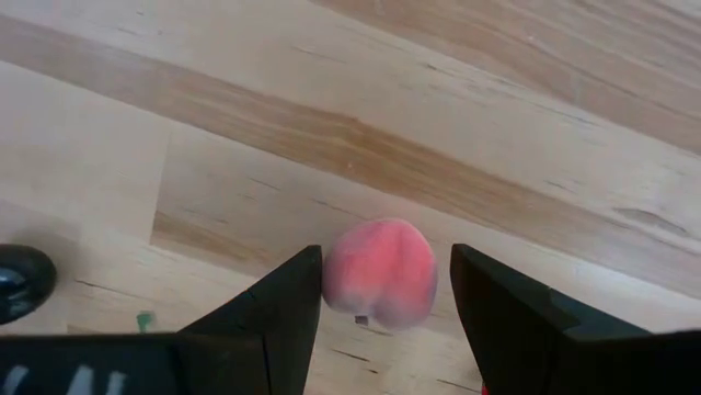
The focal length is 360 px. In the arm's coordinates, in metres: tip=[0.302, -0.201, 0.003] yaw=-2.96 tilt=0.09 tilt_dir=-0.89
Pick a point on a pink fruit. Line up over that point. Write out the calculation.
Pink fruit: pixel (380, 275)
Spot straight below the gripper: (391, 258)
Offset right in the picture ≈ -0.003 m
Offset up in the picture ≈ -0.001 m
Picture right, in the arm's axes = (cos(yaw), sin(yaw)) = (cos(-2.96), sin(-2.96)) = (-0.984, -0.181)
Picture up, in the arm's axes = (-sin(yaw), cos(yaw)) = (0.181, -0.984)
Move = offset right × picture right + offset up × picture up = -0.003 × (-0.984, -0.181) + (-0.001) × (0.181, -0.984) = (0.003, 0.002) m
Target = tip + move = (0.302, -0.201) + (0.003, 0.002) = (0.305, -0.199) m
Distance to move = √(0.003² + 0.002²) = 0.004 m
Lined up before moving (within 0.02 m)? 0.004 < 0.02, so yes
